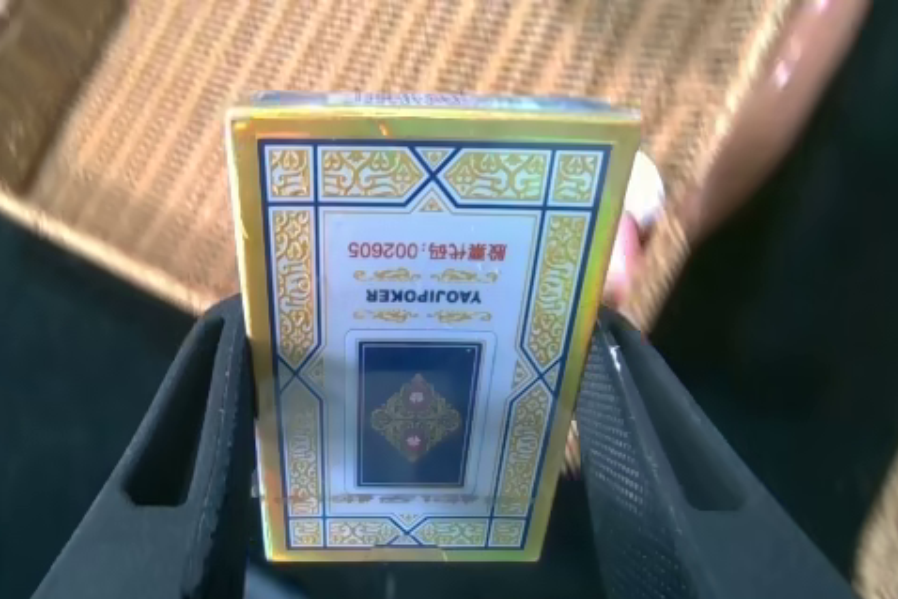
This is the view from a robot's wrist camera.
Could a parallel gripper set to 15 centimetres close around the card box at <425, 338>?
Yep.
